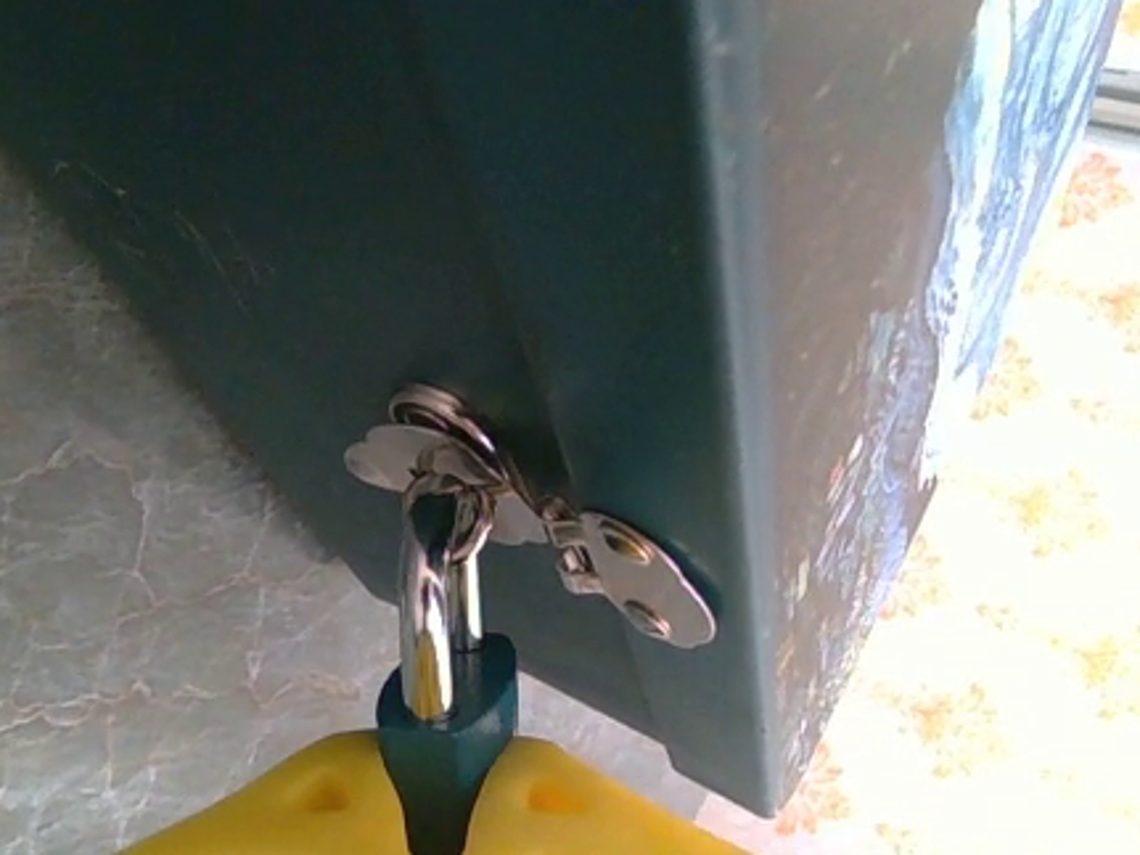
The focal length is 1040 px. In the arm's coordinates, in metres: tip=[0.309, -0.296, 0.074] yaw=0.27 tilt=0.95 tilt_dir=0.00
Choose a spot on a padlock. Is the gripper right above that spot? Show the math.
Padlock: at (456, 742)
Where the gripper would land: (24, 528)
Error right in the picture ≈ -0.001 m
Error up in the picture ≈ 0.014 m (measured in the arm's xy plane; from this camera angle, the point appears below the landing spot)
Picture right, in the arm's axes = (cos(yaw), sin(yaw)) = (cos(0.27), sin(0.27)) = (0.964, 0.267)
Picture up, in the arm's axes = (-sin(yaw), cos(yaw)) = (-0.267, 0.964)
Move = error right · picture right + error up · picture up = -0.001 · (0.964, 0.267) + 0.014 · (-0.267, 0.964) = (-0.005, 0.013) m
New position = tip + move = (0.309, -0.296) + (-0.005, 0.013) = (0.304, -0.283) m
Length of the move = √((-0.005)² + 0.013²) = 0.014 m
Lined up (within 0.02 m)? 0.014 < 0.02, so yes
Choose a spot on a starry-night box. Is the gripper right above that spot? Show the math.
Starry-night box: at (649, 99)
Where the gripper would land: (24, 528)
Error right in the picture ≈ 0.005 m
Error up in the picture ≈ 0.065 m
Picture right, in the arm's axes = (cos(yaw), sin(yaw)) = (cos(0.27), sin(0.27)) = (0.964, 0.267)
Picture up, in the arm's axes = (-sin(yaw), cos(yaw)) = (-0.267, 0.964)
Move = error right · picture right + error up · picture up = 0.005 · (0.964, 0.267) + 0.065 · (-0.267, 0.964) = (-0.013, 0.064) m
New position = tip + move = (0.309, -0.296) + (-0.013, 0.064) = (0.296, -0.232) m
Length of the move = √((-0.013)² + 0.064²) = 0.065 m
Lined up (within 0.02 m)? 0.065 ≥ 0.02, so no
